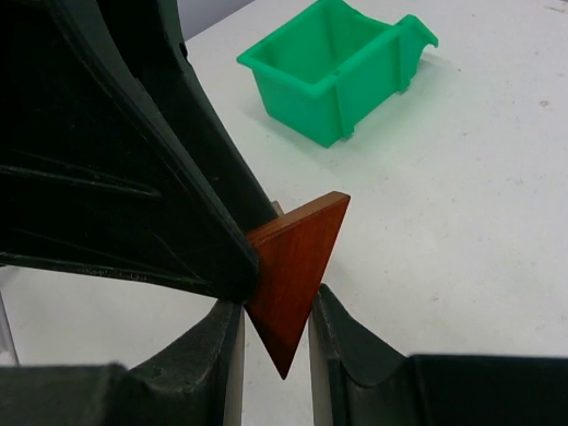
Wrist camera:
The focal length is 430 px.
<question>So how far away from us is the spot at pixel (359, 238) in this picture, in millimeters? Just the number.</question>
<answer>363</answer>
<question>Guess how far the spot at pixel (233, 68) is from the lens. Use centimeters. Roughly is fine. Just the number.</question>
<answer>59</answer>
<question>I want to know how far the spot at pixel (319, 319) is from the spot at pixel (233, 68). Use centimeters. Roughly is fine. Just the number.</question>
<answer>54</answer>
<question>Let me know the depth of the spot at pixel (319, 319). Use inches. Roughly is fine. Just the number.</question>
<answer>4</answer>
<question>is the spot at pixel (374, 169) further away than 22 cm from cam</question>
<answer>Yep.</answer>
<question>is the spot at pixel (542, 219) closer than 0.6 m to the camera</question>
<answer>Yep.</answer>
